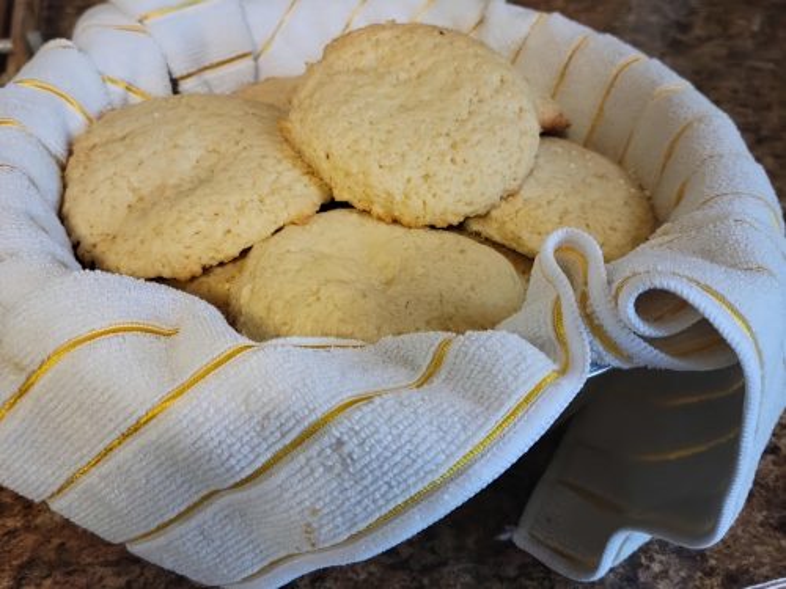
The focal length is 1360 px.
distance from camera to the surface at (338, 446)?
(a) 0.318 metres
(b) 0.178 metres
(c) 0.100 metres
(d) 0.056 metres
a
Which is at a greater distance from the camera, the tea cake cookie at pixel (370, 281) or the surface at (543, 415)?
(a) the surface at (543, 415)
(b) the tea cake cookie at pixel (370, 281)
b
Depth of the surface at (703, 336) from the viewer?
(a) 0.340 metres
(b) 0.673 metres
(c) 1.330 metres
a
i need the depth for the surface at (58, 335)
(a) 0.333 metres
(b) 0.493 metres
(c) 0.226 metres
a
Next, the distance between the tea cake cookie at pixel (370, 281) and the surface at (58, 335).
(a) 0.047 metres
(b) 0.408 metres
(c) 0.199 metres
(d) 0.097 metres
d
